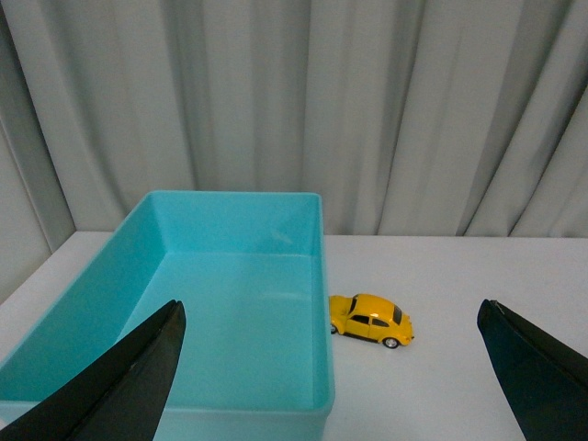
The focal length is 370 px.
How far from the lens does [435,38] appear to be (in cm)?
42.8

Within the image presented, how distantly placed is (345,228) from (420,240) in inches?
4.85

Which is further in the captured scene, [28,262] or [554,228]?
[554,228]

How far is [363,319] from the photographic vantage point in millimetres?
402

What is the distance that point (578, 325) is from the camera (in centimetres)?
45.0

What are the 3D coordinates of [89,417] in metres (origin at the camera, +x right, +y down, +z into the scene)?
(-0.035, 0.033, 0.062)

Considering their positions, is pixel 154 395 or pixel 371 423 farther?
pixel 371 423

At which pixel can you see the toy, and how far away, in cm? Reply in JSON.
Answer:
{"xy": [370, 319], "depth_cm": 39.9}

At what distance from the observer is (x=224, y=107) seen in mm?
482

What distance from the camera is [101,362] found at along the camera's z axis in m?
0.074

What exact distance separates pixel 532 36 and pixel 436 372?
416mm

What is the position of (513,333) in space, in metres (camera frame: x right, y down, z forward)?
(0.052, 0.025, 0.086)

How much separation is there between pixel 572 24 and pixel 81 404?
574 millimetres

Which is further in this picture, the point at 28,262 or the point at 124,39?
the point at 28,262

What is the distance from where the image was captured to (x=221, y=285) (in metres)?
0.493

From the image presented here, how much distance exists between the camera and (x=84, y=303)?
35.0cm

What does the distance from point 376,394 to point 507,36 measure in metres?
0.430

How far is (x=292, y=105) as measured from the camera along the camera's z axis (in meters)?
0.495
